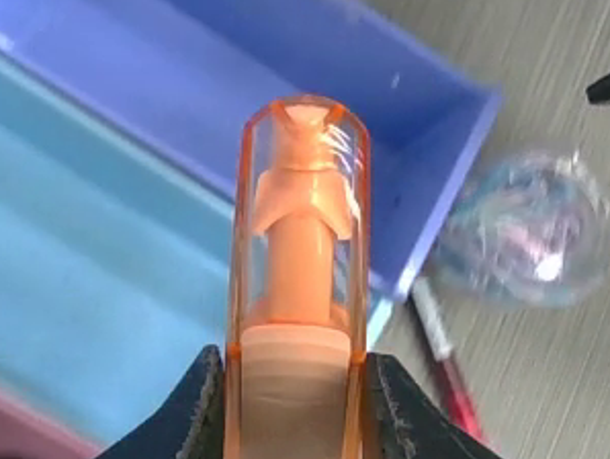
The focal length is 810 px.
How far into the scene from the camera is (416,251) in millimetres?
230

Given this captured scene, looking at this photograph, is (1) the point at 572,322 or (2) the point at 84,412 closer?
(2) the point at 84,412

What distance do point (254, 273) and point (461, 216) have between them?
0.536 feet

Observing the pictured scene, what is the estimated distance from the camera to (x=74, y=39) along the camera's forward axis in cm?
29.1

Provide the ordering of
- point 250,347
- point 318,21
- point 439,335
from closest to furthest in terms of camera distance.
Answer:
point 250,347
point 318,21
point 439,335

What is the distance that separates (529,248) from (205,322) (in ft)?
0.381

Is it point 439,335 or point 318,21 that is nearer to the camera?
point 318,21

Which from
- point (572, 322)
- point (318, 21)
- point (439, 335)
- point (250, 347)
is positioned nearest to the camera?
point (250, 347)

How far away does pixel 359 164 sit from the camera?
0.133m

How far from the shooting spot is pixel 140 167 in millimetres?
232

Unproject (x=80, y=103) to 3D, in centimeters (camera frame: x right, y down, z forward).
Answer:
(-6.1, -3.4, 22.2)

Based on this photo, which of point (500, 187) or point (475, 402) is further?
point (475, 402)

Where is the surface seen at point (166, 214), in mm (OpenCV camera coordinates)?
(-46, -5, 270)

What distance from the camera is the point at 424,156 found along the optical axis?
0.276 m

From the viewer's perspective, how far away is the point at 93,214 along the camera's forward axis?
283 mm

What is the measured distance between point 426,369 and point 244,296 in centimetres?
19.2

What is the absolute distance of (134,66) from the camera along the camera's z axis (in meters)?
0.296

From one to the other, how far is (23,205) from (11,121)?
0.097 ft

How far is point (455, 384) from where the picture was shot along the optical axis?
0.309 m

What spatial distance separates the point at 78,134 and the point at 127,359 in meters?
0.086

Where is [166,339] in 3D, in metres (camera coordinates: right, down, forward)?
(-0.049, 0.039, 0.285)

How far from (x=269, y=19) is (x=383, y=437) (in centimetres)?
20.2

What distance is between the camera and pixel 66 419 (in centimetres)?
27.3
